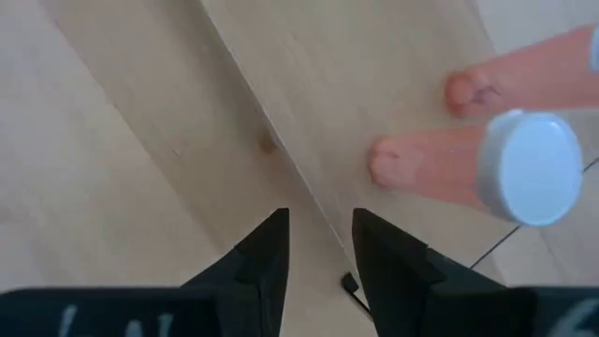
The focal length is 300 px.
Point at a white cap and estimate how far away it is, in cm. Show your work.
Location: (529, 177)
Edges: (523, 224), (537, 113)
Apparent span = √((537 - 523)² + (224 - 113)²) = 112 px
Actual span ≈ 2.7 cm
Depth = focal length × actual span / apparent span = 300 × 2.7 / 112 = 7.2 cm
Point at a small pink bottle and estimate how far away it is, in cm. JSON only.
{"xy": [500, 168], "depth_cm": 7.1}
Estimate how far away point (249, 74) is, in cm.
11.0
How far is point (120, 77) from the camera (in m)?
0.14
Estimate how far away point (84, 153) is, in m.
0.14
